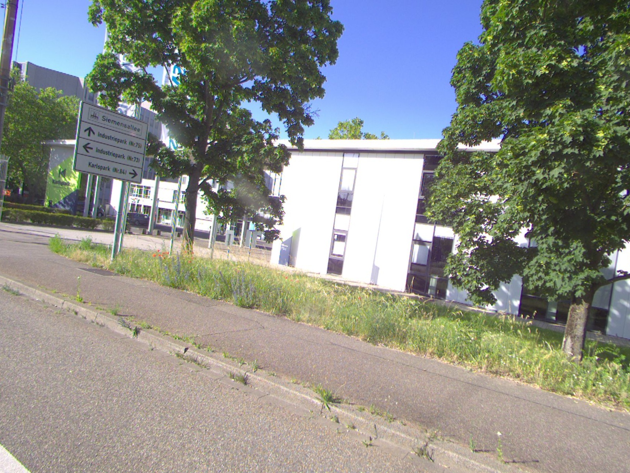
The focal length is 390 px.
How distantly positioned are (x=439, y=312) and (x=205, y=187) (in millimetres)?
10548

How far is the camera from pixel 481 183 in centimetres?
934

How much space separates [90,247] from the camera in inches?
655

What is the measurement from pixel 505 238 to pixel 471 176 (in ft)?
5.55

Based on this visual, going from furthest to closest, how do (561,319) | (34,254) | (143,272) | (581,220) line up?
(561,319), (34,254), (143,272), (581,220)

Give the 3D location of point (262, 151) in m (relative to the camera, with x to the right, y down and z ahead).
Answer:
(-1.67, -2.65, 12.76)

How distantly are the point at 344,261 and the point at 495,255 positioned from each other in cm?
1458

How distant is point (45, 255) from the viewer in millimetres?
12623

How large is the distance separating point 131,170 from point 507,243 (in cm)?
1067

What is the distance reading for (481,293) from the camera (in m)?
9.47

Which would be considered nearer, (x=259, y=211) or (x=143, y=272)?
(x=143, y=272)

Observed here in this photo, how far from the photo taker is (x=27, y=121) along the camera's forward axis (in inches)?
1803

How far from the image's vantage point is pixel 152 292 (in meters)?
8.40

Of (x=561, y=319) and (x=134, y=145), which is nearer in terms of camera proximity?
(x=134, y=145)

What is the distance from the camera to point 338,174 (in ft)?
82.1

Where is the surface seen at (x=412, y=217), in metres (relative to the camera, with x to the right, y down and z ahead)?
(5.58, -1.03, 21.91)

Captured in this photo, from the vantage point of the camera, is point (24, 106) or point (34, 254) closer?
point (34, 254)

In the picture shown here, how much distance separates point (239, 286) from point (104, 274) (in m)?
4.72

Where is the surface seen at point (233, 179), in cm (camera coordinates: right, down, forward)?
(-322, -217, 1581)

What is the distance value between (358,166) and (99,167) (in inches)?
620

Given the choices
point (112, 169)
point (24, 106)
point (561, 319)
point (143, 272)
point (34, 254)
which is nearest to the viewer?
point (143, 272)

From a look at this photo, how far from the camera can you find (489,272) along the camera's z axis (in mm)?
8805

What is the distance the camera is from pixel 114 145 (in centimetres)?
1147
